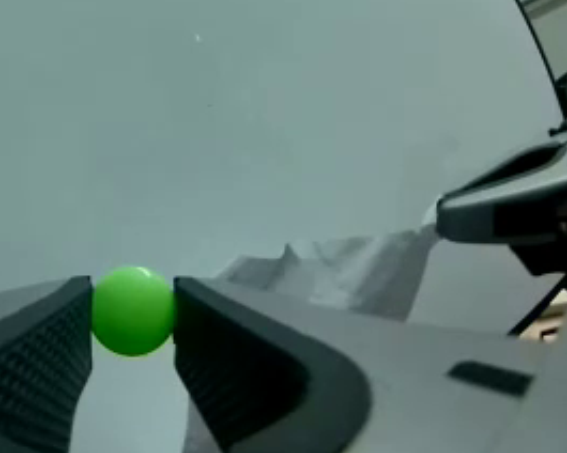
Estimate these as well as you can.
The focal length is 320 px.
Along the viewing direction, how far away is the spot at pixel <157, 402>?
Roughly 0.272 m
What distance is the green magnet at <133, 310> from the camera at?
Roughly 0.115 m
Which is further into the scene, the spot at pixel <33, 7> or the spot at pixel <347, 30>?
The spot at pixel <347, 30>
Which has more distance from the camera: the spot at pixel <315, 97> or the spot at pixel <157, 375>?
The spot at pixel <315, 97>
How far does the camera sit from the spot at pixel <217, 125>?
Roughly 0.285 m
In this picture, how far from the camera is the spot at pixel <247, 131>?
Roughly 0.299 m
